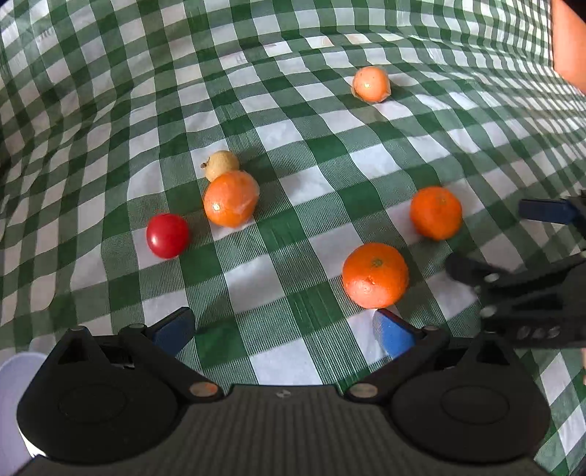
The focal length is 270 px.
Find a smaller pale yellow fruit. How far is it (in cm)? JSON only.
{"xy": [220, 162], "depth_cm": 18.2}
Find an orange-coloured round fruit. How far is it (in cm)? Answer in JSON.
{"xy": [375, 271], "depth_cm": 13.3}
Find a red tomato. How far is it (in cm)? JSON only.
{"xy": [167, 230], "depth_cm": 16.2}
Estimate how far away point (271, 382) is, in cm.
13.1
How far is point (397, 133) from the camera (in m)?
0.209
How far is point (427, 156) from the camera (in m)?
0.197
